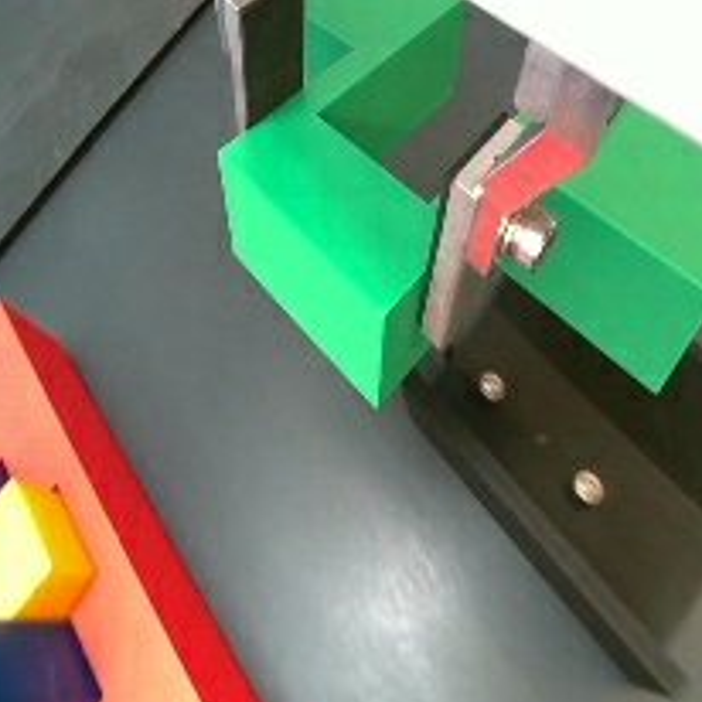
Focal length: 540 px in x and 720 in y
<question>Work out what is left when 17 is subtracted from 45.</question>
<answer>Subtracting 17 from 45 leaves 28.</answer>
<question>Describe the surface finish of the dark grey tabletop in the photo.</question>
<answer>It is smooth and plain, with a soft patch of reflected light near the bottom.</answer>
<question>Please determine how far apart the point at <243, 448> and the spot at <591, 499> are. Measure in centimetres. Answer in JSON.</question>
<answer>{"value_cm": 16.4}</answer>
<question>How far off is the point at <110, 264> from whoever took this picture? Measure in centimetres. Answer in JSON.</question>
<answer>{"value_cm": 33.4}</answer>
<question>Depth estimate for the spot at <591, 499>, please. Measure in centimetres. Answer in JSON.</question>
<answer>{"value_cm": 22.6}</answer>
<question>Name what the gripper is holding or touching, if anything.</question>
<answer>a green angular block</answer>
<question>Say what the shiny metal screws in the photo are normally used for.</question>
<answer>fastening parts together</answer>
